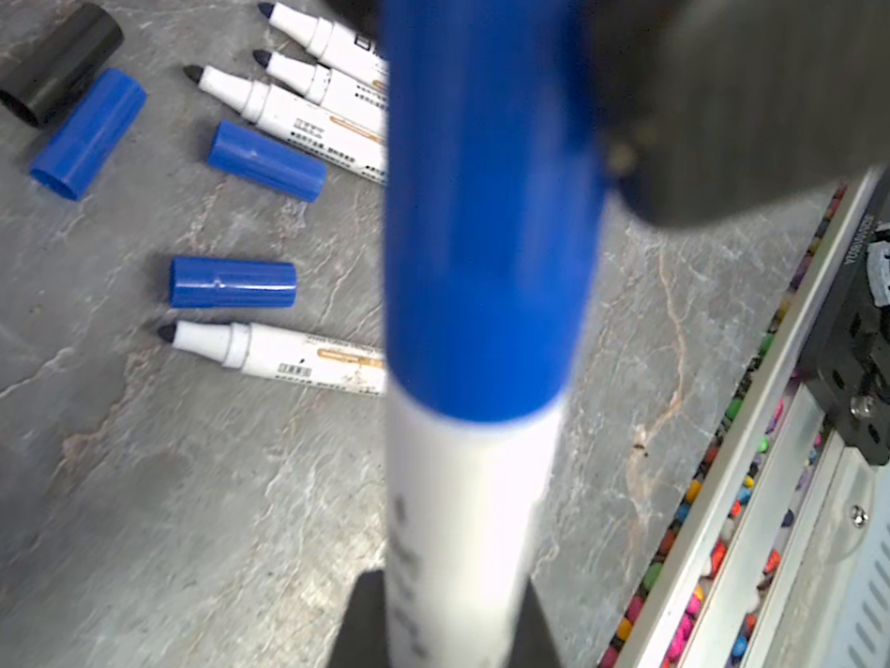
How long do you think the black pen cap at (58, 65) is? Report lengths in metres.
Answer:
0.035
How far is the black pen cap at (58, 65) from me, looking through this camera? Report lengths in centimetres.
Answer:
16.6
